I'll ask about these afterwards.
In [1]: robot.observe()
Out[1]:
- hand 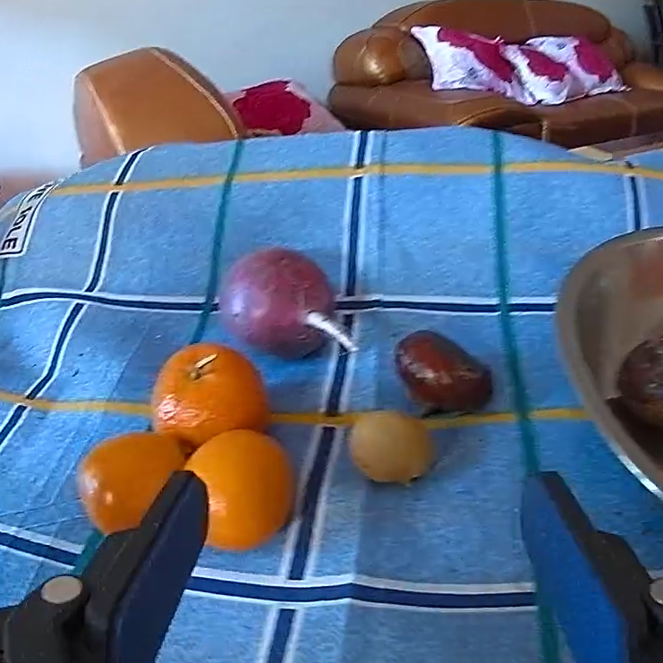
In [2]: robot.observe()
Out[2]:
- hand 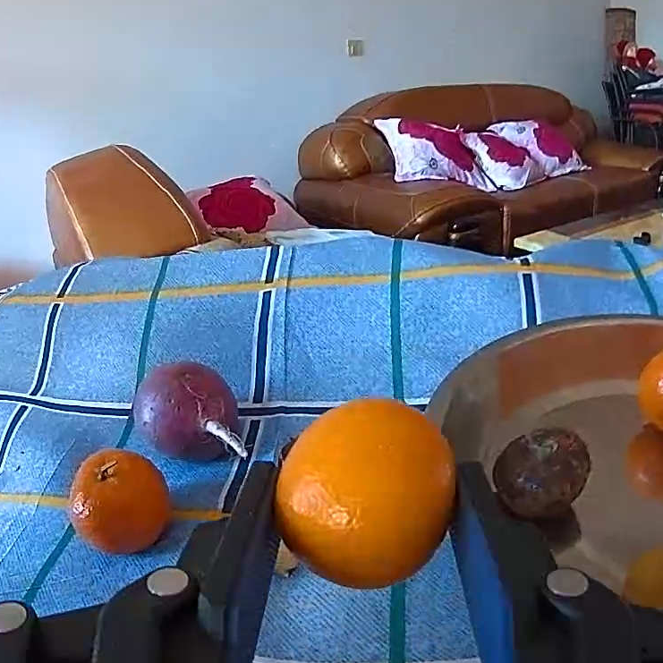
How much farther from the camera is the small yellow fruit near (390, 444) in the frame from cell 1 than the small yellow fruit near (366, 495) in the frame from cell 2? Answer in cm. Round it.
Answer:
9 centimeters
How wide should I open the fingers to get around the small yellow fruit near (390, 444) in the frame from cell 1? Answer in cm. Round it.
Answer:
3 centimeters
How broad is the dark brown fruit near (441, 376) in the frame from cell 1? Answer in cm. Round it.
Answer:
4 centimeters
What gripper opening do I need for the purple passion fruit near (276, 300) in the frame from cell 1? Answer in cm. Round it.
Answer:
5 centimeters
